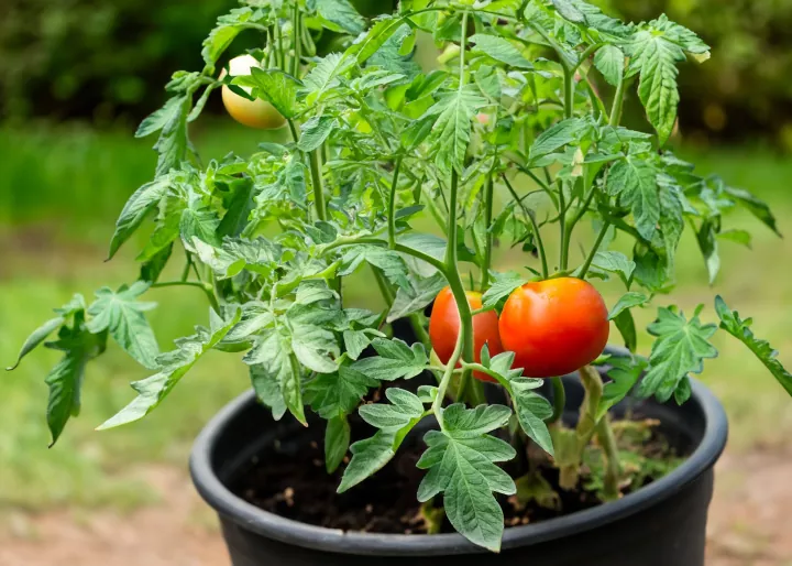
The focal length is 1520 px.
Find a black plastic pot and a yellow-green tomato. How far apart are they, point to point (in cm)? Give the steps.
Black plastic pot: at (534, 544), depth ≈ 97.6 cm
Yellow-green tomato: at (245, 106), depth ≈ 103.8 cm
Offset in the image plane ≈ 34.6 cm
Depth offset = 103.8 − 97.6 = 6.2 cm
Total distance = √(offset in the image plane² + depth offset²) = √(34.6² + 6.2²) = 35.2 cm
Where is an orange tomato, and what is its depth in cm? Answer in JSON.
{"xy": [554, 326], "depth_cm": 94.9}
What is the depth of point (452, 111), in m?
0.87
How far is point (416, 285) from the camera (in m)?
0.98
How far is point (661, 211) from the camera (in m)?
0.94
